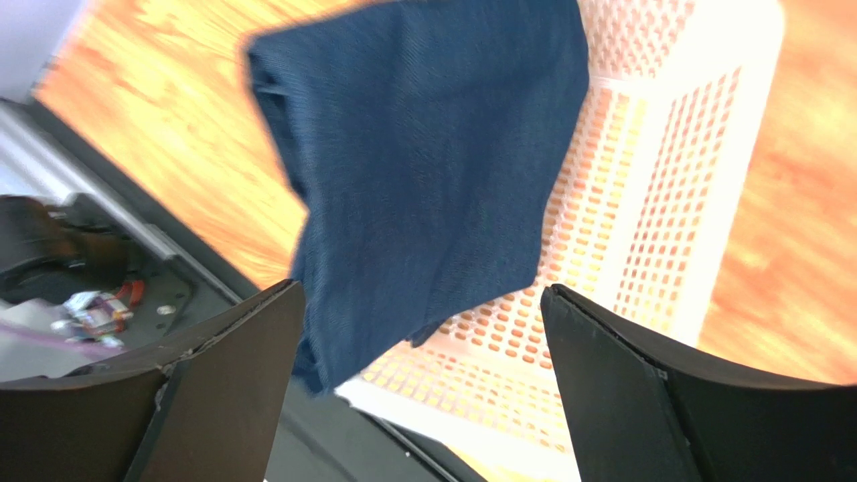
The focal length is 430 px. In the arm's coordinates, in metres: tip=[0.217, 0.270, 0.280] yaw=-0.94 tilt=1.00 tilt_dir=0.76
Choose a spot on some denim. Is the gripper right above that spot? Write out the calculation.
Denim: pixel (418, 94)
Going straight down, the gripper lands at: (473, 286)
Error right in the image ≈ -0.025 m
Error up in the image ≈ 0.121 m
Image right, in the arm's axes = (cos(yaw), sin(yaw)) = (cos(-0.94), sin(-0.94)) = (0.590, -0.808)
Image up, in the arm's axes = (-sin(yaw), cos(yaw)) = (0.808, 0.590)
Move = error right * image right + error up * image up = -0.025 * (0.590, -0.808) + 0.121 * (0.808, 0.590) = (0.083, 0.092) m
Goal = tip + move = (0.217, 0.270) + (0.083, 0.092) = (0.300, 0.362) m
Length of the move = sqrt(0.083^2 + 0.092^2) = 0.124 m
Lined up (within 0.02 m)? 0.124 >= 0.02, so no
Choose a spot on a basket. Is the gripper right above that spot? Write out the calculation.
Basket: pixel (683, 52)
Going straight down, the gripper lands at: (473, 286)
Error right in the image ≈ 0.164 m
Error up in the image ≈ 0.177 m
Image right, in the arm's axes = (cos(yaw), sin(yaw)) = (cos(-0.94), sin(-0.94)) = (0.590, -0.808)
Image up, in the arm's axes = (-sin(yaw), cos(yaw)) = (0.808, 0.590)
Move = error right * image right + error up * image up = 0.164 * (0.590, -0.808) + 0.177 * (0.808, 0.590) = (0.240, -0.028) m
Goal = tip + move = (0.217, 0.270) + (0.240, -0.028) = (0.457, 0.242) m
Length of the move = sqrt(0.240^2 + (-0.028)^2) = 0.242 m
Lined up (within 0.02 m)? 0.242 >= 0.02, so no
